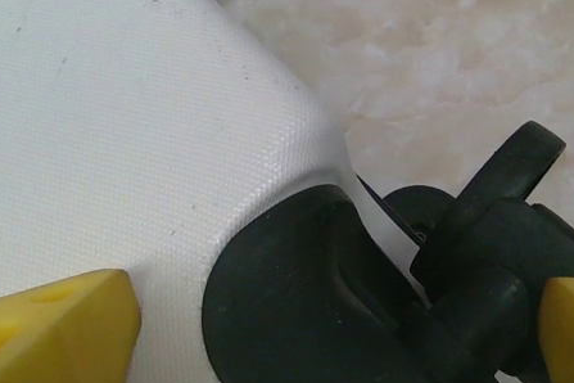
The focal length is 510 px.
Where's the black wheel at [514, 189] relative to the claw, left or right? right
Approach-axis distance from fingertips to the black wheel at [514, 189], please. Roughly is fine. 0.04 meters
